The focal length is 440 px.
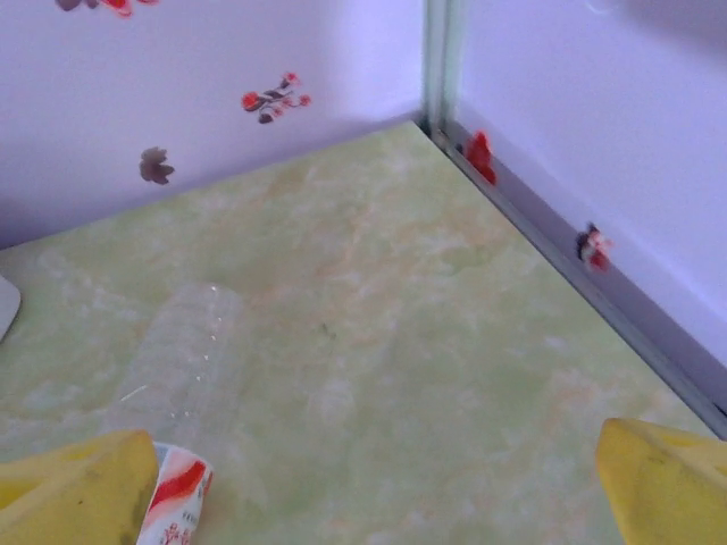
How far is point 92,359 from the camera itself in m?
0.330

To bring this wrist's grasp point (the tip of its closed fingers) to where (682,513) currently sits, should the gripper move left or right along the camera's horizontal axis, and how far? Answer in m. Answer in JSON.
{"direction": "right", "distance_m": 0.048}

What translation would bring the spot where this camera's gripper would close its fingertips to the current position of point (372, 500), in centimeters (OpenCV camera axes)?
(0.1, 9.5, 16.2)

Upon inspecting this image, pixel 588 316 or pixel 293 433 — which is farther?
pixel 588 316

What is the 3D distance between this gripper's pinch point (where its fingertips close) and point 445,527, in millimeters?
188

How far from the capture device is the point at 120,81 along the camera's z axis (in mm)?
383

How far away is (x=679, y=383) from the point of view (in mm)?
302

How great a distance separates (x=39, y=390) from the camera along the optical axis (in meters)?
0.316

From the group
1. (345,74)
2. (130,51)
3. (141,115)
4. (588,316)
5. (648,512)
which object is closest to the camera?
(648,512)

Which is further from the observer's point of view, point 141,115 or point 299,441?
point 141,115

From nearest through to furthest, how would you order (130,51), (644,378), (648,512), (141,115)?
(648,512) < (644,378) < (130,51) < (141,115)

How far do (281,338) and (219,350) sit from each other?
0.045m

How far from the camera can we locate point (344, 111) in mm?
487

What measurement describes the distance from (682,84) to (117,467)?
0.338 metres

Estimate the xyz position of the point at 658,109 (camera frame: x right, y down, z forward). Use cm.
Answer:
(19.1, -10.7, 28.6)

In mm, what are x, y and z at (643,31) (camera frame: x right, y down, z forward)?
(175, -153, 277)

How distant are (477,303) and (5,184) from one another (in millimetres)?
434

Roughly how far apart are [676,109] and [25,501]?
35.1cm

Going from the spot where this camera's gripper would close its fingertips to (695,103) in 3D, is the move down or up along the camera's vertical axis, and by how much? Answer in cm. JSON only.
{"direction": "up", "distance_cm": 13.9}

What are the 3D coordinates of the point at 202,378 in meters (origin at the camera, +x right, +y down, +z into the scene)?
(-0.116, 0.075, 0.311)

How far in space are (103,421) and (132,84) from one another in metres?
0.285

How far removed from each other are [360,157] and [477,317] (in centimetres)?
22.5

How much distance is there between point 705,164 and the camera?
10.65 inches

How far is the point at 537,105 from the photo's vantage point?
1.266ft

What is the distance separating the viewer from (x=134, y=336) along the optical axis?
1.116 feet

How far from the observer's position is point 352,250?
0.382 metres

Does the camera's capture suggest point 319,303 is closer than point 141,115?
Yes
